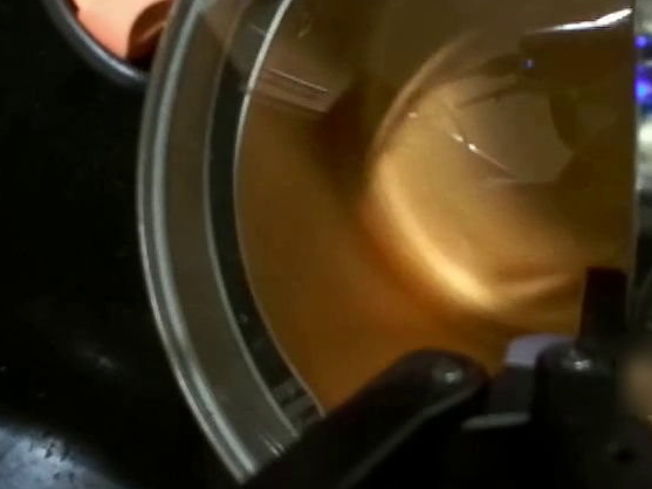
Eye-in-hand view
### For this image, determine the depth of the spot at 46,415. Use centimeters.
49.1

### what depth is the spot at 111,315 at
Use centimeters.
45.8

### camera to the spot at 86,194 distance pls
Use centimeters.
43.5

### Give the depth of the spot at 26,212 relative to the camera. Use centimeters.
44.6

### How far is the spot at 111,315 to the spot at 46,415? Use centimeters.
7.7

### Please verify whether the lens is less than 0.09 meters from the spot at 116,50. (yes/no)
No

